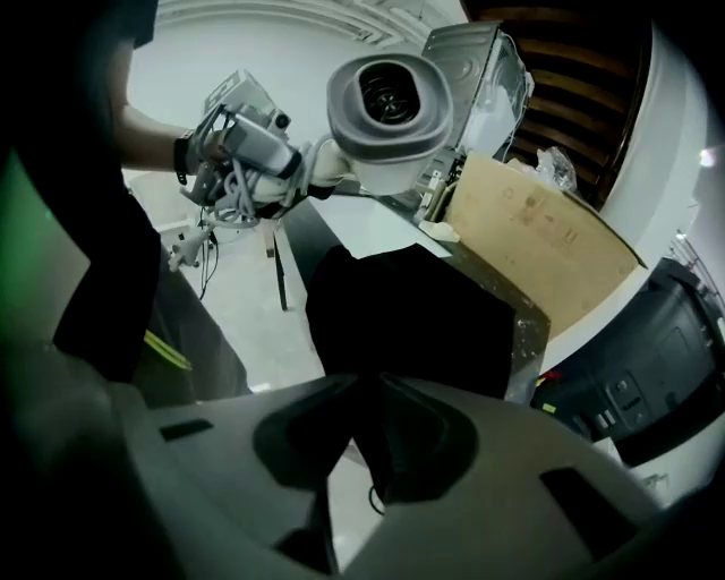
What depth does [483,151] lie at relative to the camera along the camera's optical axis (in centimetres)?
63.8

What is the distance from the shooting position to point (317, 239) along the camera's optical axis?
0.947ft

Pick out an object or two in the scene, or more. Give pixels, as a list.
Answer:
- bag [414, 313]

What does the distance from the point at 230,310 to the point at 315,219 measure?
45.46 inches

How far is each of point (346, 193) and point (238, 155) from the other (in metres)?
0.574

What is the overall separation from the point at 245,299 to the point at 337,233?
1.181 meters

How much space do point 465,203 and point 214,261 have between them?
1.941 m

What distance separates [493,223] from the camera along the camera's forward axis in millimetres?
398

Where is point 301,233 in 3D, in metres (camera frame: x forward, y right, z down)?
(0.292, -0.120, -0.098)

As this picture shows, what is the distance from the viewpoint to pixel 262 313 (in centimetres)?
108.8

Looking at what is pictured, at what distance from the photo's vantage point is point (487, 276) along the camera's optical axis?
1.234 feet

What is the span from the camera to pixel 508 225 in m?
0.362

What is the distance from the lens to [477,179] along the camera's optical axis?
1.303 ft

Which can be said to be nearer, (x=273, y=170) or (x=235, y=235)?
(x=273, y=170)

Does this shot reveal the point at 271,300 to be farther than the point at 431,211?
Yes

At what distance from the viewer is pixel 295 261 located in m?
0.233

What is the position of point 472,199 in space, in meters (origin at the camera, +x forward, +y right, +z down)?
(0.432, 0.316, -0.263)

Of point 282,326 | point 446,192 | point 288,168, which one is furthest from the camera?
point 282,326
